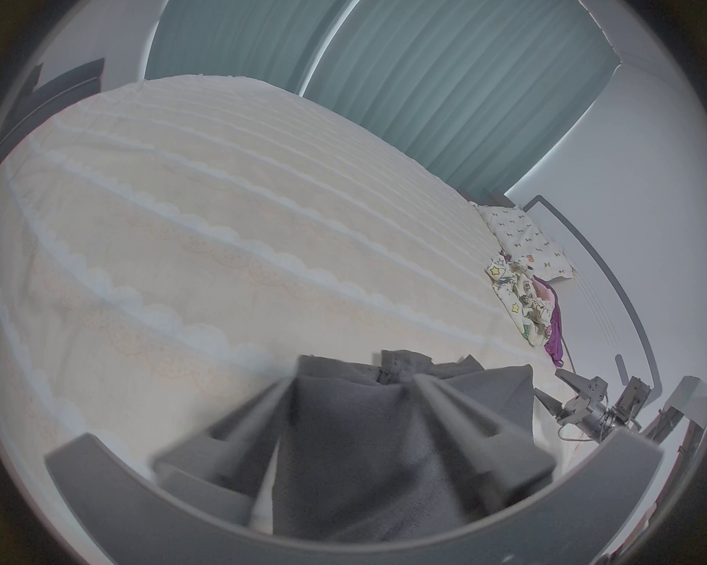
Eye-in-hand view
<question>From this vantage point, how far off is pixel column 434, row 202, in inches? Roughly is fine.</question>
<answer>Approximately 21 in</answer>
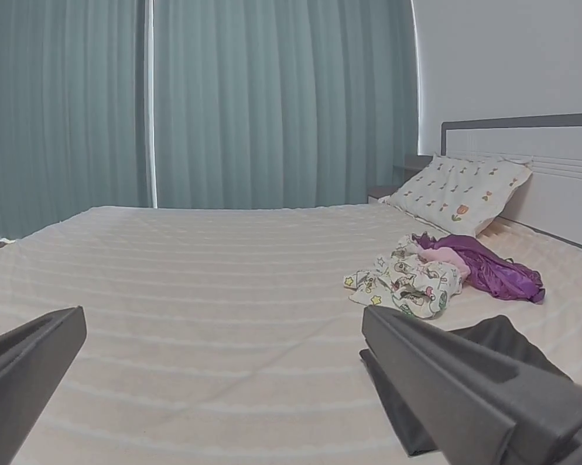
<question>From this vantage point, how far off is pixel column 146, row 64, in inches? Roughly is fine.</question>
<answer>Approximately 61 in</answer>
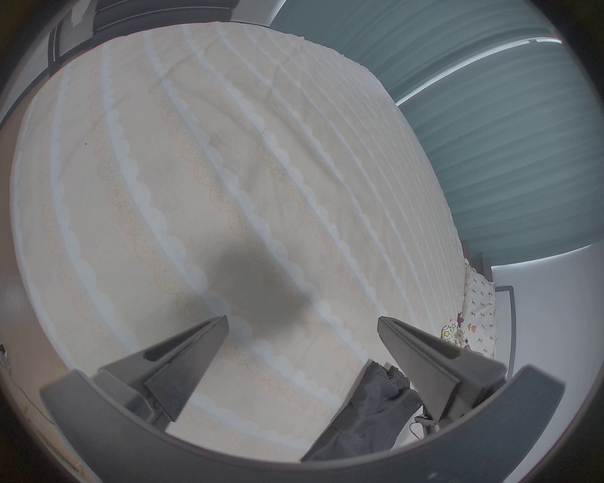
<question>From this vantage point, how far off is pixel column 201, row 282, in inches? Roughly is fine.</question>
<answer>Approximately 5 in</answer>
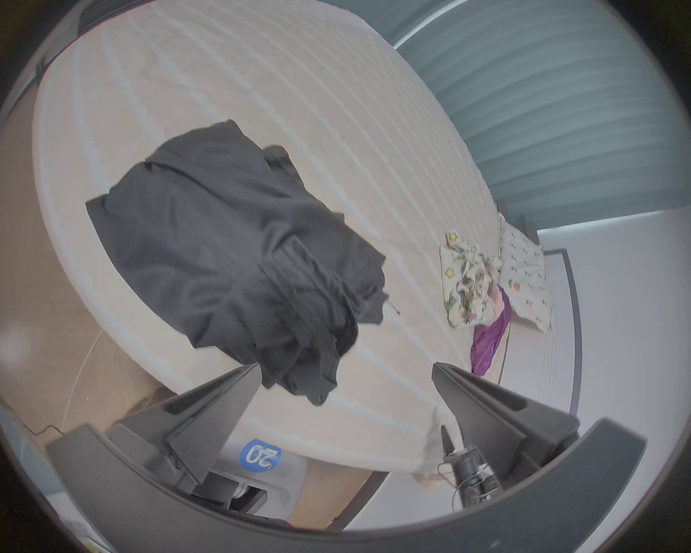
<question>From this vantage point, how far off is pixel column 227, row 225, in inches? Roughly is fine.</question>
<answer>Approximately 6 in</answer>
